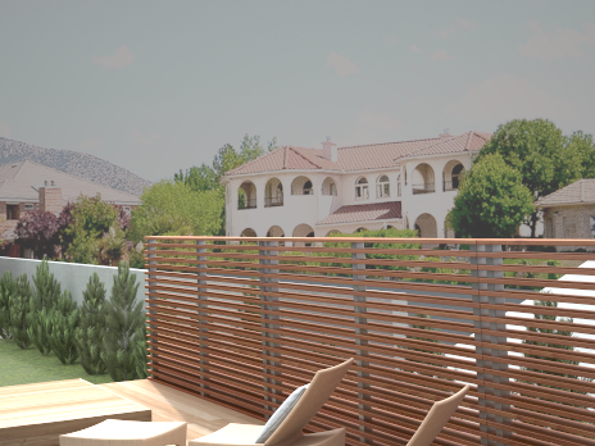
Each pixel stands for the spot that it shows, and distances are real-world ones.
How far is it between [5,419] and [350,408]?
10.5 ft

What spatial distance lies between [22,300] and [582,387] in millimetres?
19002

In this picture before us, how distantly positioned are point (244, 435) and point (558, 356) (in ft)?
9.86

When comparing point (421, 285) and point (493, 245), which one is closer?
point (493, 245)

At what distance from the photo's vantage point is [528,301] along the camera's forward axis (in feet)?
56.1

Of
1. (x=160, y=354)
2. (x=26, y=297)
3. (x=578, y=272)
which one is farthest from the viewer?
(x=26, y=297)

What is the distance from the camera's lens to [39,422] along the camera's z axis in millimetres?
10279

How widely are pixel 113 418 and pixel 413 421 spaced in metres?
3.05

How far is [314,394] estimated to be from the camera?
8581 millimetres

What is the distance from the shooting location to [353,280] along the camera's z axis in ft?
31.0

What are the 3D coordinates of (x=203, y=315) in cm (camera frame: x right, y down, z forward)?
(-103, 100, 1268)

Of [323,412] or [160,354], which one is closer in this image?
[323,412]

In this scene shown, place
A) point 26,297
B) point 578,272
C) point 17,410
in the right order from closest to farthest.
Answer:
point 578,272 < point 17,410 < point 26,297

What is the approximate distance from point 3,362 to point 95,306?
363 centimetres

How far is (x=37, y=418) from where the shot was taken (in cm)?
1049

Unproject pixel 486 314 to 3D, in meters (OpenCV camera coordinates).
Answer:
(1.29, 0.62, 7.85)

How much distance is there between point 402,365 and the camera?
28.7 ft

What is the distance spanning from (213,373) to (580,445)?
6.19 m

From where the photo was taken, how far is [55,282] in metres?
23.1

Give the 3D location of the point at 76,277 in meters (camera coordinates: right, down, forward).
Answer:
(-4.38, 1.05, 22.87)

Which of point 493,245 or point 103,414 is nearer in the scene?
point 493,245

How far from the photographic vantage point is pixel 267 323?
36.6 feet

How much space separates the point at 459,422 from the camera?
8.22 metres
